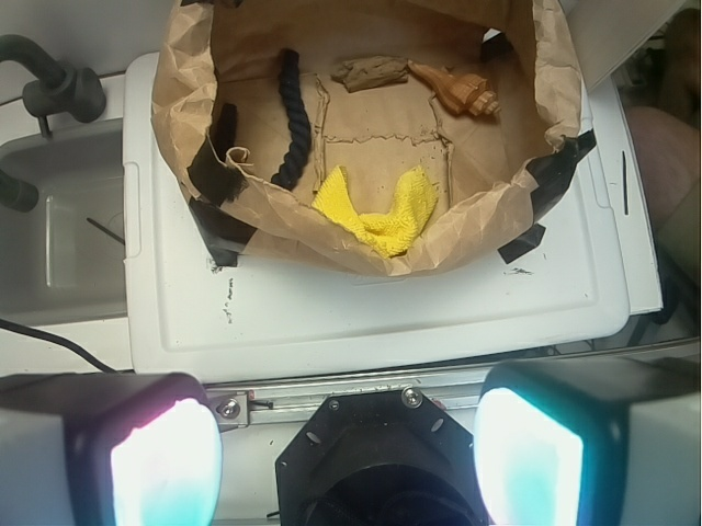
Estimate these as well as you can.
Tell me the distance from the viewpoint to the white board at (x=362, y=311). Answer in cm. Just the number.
29.2
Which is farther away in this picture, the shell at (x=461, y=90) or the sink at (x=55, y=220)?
sink
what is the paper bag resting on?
It's resting on a white lid-like surface.
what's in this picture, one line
A wrist camera view looking down into an open paper bag with several small objects in it, next to a sink.
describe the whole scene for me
An open brown paper bag, with black tape on its sides, sits on a white lid or board and holds a few small items, including a yellow cloth, a black twisted rope, a spiral shell and a brown piece that looks like wood. A grey sink with a dark tap is on the left. Two gripper fingers with brightly glowing pads are at the bottom of the frame.
